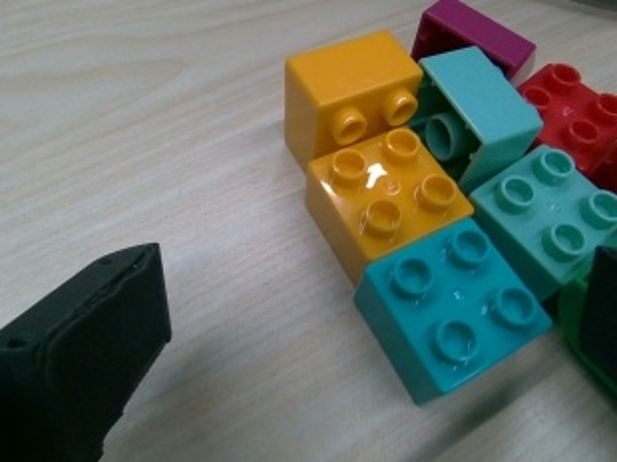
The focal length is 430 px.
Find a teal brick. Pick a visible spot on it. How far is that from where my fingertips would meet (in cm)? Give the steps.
Where the fingertips would meet: at (371, 267), depth: about 11.4 cm
Teal brick: at (454, 303), depth: about 9.4 cm
Forward = object depth - fingertip depth = 9.4 - 11.4 = -2.0 cm
Right of the fingertips: about 1.7 cm
Down from the fingertips: about 0.7 cm
Straight-line distance = sqrt(forward^2 + right^2 + down^2) = sqrt((-2.0)^2 + 1.7^2 + 0.7^2) = 2.7 cm
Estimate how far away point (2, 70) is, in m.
0.14
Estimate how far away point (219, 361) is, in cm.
10.4
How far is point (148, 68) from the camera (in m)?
0.15
